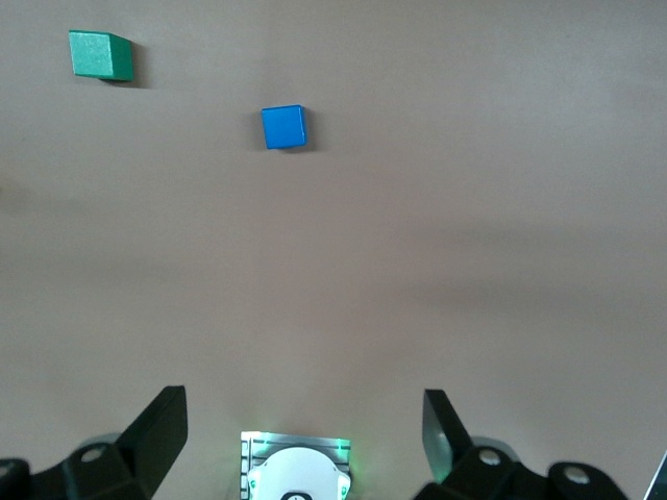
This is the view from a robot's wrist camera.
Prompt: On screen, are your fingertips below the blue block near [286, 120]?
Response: yes

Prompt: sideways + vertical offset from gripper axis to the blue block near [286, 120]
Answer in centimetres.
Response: left 4.8 cm, up 18.3 cm

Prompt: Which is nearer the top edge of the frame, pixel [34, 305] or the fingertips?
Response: pixel [34, 305]

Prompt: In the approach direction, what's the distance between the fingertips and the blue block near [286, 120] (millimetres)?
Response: roughly 364 mm

